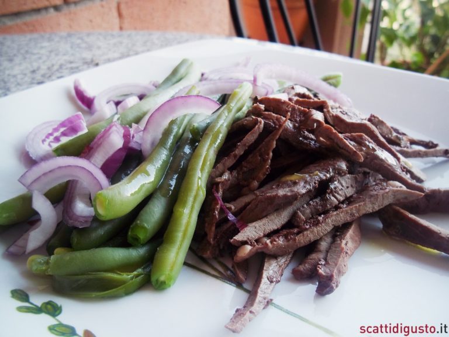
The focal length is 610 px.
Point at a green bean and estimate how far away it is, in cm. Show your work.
Location: (193, 193)
Edges: (156, 288), (244, 82)
Size in pixels = sqrt((244 - 156)**2 + (288 - 82)**2) = 224 px
Physical size ~ 7.7 cm
Distance = focal length * physical size / size in pixels = 610 * 7.7 / 224 = 21.0 cm
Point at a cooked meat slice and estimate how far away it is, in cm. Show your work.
Location: (331, 219)
Edges: (236, 260), (417, 191)
Size in pixels = sqrt((417 - 236)**2 + (260 - 191)**2) = 194 px
Physical size ~ 6.8 cm
Distance = focal length * physical size / size in pixels = 610 * 6.8 / 194 = 21.4 cm
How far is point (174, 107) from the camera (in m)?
0.239
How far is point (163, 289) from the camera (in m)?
0.200
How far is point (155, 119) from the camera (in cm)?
23.6
